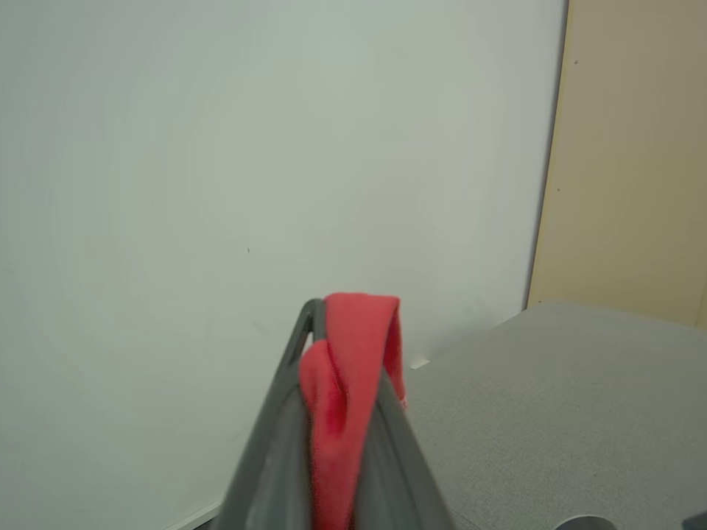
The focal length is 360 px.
Question: Checking: how far is the beige panel from my camera right now (mm)? (Use missing if it's out of view.)
Answer: The beige panel sits about 1049 mm away.

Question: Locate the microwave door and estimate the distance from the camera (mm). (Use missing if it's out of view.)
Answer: missing

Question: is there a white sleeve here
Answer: no

Question: Which sits further from the lens, the spot at pixel <689, 161> or the spot at pixel <604, 189>?
Answer: That's the spot at pixel <604, 189>.

